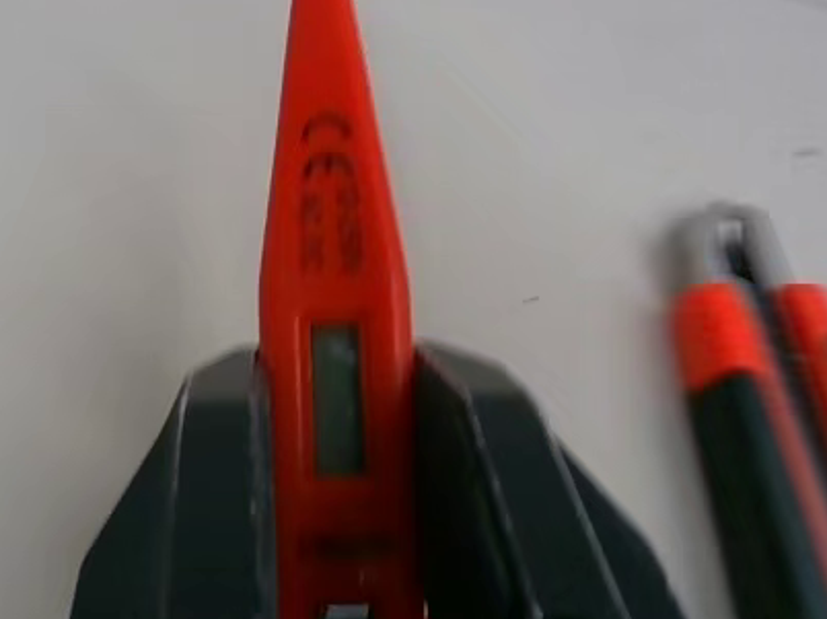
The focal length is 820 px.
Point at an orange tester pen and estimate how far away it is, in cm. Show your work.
Location: (344, 424)
Endpoints: (264, 366), (412, 360)
Size in the image = √((412 - 264)² + (366 - 360)²) = 148 px
Physical size ≈ 1.5 cm
Distance = focal length · physical size / size in the image = 820 · 1.5 / 148 = 8.3 cm
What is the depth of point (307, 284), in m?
0.086
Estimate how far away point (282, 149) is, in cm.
9.2
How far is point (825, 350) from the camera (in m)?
0.148
